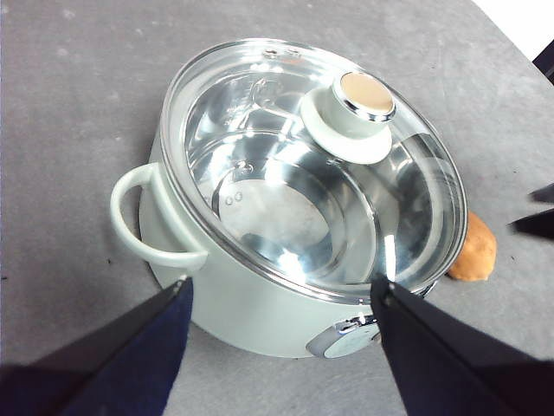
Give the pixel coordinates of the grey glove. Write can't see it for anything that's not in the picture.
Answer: can't see it
